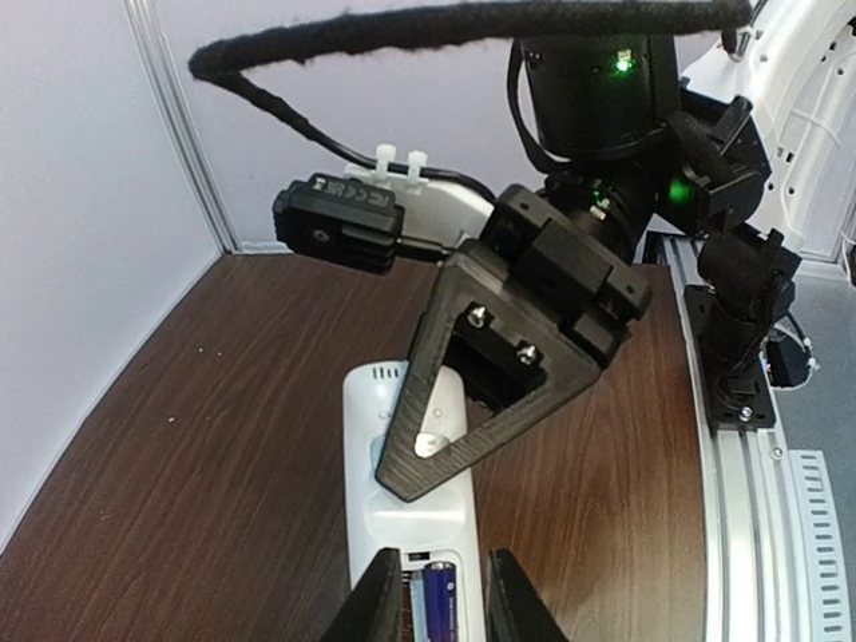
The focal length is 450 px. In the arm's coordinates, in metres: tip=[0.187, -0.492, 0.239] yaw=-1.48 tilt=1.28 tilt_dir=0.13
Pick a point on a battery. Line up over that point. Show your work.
Battery: pixel (438, 574)
Going straight down, the gripper lands at: (465, 614)
Error right in the image ~ -0.007 m
Error up in the image ~ 0.012 m
Image right, in the arm's axes = (cos(yaw), sin(yaw)) = (cos(-1.48), sin(-1.48)) = (0.091, -0.996)
Image up, in the arm's axes = (-sin(yaw), cos(yaw)) = (0.996, 0.091)
Move = error right * image right + error up * image up = -0.007 * (0.091, -0.996) + 0.012 * (0.996, 0.091) = (0.011, 0.008) m
Target = tip + move = (0.187, -0.492) + (0.011, 0.008) = (0.198, -0.484) m
Distance to move = sqrt(0.011**2 + 0.008**2) = 0.014 m
Lined up to begin with (within 0.02 m)? 0.014 < 0.02, so yes
